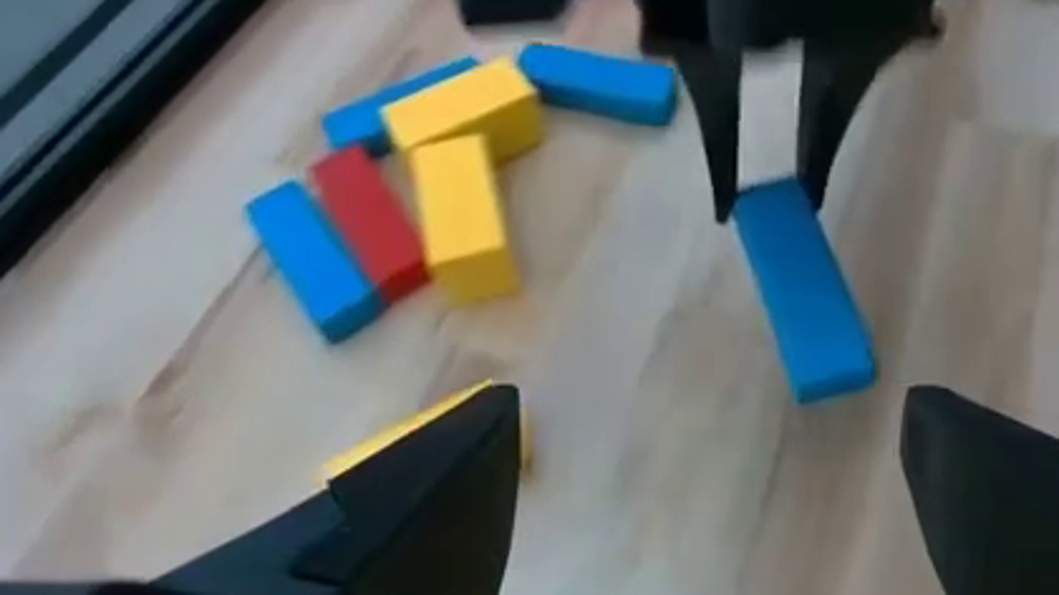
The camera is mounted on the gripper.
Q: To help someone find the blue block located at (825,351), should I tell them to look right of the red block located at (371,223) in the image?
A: yes
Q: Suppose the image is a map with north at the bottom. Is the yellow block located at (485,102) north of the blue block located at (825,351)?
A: no
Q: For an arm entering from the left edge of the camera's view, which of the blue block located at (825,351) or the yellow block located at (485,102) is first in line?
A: the yellow block
